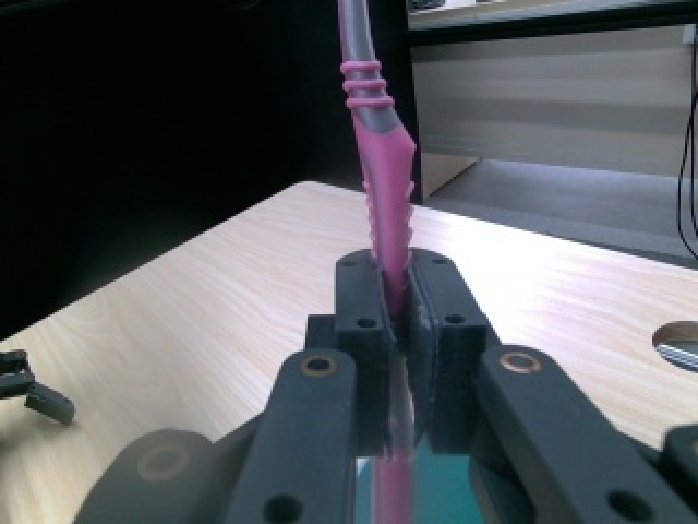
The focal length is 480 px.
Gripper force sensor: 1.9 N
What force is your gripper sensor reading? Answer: The gripper force sensor reads 1.9 N.
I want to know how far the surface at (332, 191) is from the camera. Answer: 672 millimeters.
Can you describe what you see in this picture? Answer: A black gripper holds a pink and grey toothbrush upright over a light wooden table, with a dark area on the left and a pale panel and grey floor in the background.
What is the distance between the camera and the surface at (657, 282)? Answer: 365 millimeters.
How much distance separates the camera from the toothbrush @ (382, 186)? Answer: 93 millimeters.
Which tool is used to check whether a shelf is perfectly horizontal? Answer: A spirit level
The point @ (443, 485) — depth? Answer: 201 millimeters.
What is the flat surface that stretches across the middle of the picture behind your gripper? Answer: It is a light wood-grain tabletop.
